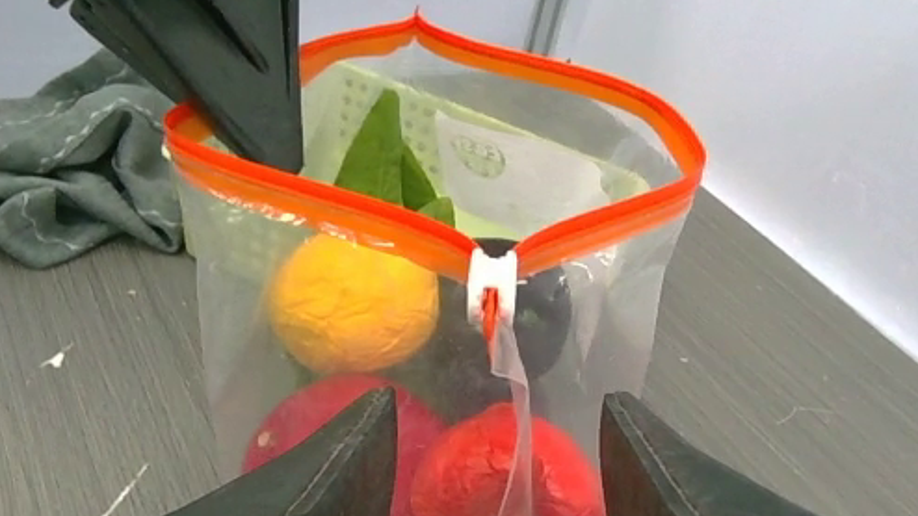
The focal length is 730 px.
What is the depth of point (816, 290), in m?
0.666
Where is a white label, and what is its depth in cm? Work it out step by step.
Position in the image: (519, 180)
Edges: (504, 226), (528, 136)
Apparent span = sqrt((528 - 504)^2 + (226 - 136)^2) = 93 px
Actual span ≈ 3.7 cm
Depth = focal length * actual span / apparent span = 730 * 3.7 / 93 = 29.0 cm
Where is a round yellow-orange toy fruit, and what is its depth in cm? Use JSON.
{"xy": [365, 286], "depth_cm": 18.6}
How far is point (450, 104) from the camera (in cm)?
27.1
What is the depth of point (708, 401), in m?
0.521
